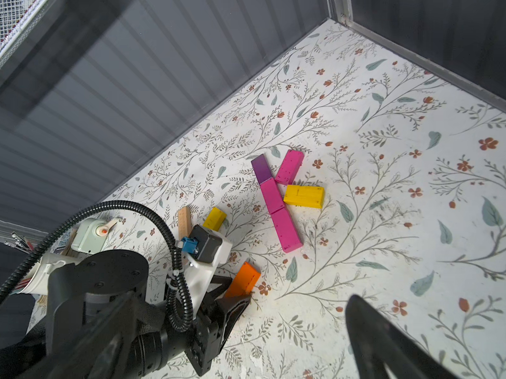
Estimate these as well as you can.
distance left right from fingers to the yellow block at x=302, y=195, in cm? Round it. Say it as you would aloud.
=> right ten centimetres
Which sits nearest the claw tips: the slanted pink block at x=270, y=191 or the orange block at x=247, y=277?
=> the orange block
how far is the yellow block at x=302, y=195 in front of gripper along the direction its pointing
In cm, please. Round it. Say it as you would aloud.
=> twenty-four centimetres
